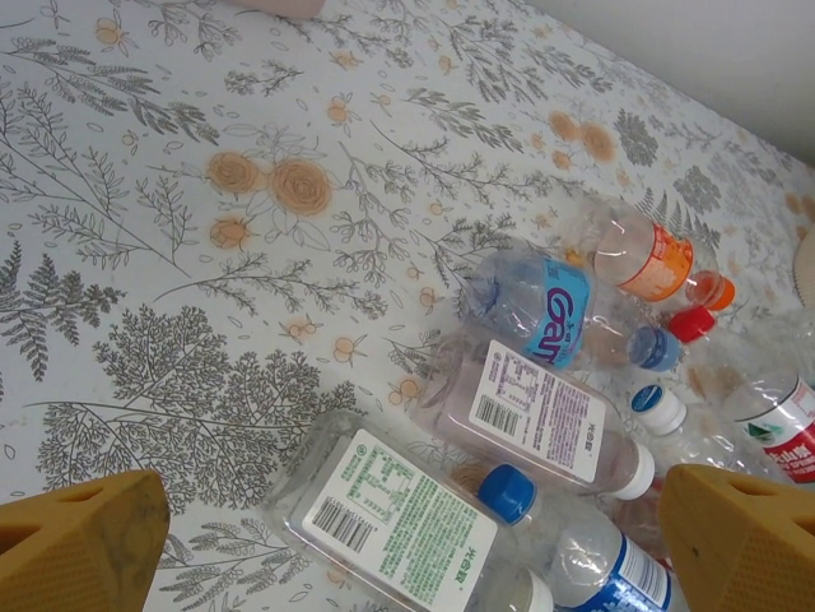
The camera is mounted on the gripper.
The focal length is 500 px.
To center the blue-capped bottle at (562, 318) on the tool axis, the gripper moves 3.7 in to the right and 2.7 in down.
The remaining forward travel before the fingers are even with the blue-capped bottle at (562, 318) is 8.2 in.
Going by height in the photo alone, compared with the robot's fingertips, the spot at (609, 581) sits lower.
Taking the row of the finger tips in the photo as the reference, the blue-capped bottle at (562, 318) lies above it.
